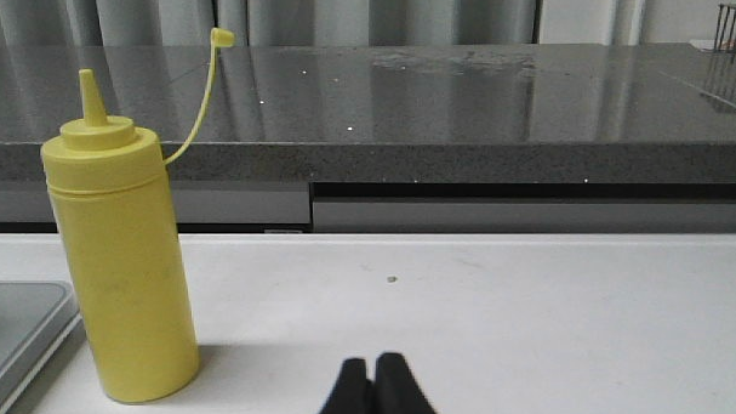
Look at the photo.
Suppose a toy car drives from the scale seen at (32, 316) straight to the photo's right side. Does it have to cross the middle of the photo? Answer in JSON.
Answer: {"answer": "yes"}
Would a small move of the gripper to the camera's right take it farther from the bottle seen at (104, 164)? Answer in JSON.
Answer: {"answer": "yes"}
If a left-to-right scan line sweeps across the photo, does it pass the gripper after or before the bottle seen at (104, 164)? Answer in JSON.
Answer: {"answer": "after"}
